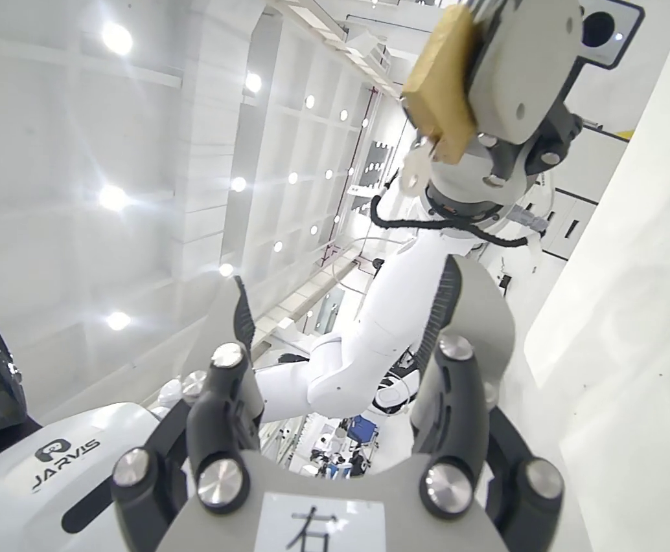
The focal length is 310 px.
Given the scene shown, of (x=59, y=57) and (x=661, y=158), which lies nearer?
(x=661, y=158)

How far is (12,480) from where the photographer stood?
0.284m

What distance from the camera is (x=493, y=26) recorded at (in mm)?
91

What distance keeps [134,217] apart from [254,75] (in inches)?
95.60

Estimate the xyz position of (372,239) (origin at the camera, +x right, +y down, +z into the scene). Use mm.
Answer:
(841, -760, 6554)

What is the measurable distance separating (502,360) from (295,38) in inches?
208.34

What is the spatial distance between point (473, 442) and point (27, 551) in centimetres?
42.5

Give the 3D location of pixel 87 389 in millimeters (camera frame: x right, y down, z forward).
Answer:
(-3035, 1399, 3572)

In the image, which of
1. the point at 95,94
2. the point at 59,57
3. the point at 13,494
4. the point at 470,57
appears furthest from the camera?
the point at 95,94

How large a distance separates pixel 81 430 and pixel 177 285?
421.6cm

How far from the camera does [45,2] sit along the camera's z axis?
6.680ft

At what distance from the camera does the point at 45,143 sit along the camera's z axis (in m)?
2.424

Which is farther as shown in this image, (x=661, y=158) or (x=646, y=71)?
(x=646, y=71)

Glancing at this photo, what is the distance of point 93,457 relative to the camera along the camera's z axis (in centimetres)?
33.2

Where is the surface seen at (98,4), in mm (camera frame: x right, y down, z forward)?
(-2000, -2308, 2341)

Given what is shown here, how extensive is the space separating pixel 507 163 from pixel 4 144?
3546mm

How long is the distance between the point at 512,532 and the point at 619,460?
29.1 centimetres

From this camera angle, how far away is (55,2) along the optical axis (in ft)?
6.862

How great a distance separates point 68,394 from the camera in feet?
11.078

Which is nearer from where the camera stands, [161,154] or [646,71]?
[646,71]

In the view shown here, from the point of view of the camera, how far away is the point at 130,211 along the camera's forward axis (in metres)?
3.299

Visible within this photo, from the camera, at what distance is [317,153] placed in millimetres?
5670

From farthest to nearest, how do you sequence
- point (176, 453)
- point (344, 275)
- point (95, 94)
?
point (344, 275)
point (95, 94)
point (176, 453)
